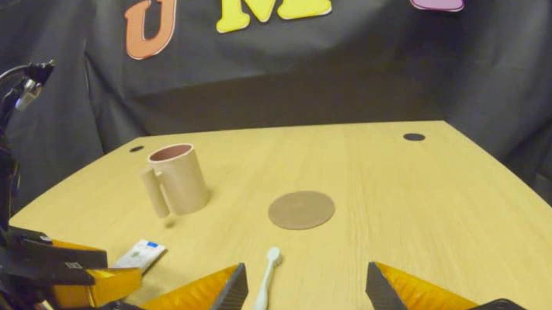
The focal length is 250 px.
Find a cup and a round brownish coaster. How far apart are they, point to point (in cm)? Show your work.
Cup: pixel (173, 175), depth ≈ 31.8 cm
Round brownish coaster: pixel (301, 210), depth ≈ 33.7 cm
Gap in the image plane ≈ 19.2 cm
Depth gap = 33.7 - 31.8 = 1.9 cm
Straight-line distance = sqrt(gap in the image plane^2 + depth gap^2) = sqrt(19.2^2 + 1.9^2) = 19.3 cm
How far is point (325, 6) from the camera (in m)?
0.563
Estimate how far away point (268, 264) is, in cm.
23.3
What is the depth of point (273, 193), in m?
0.387
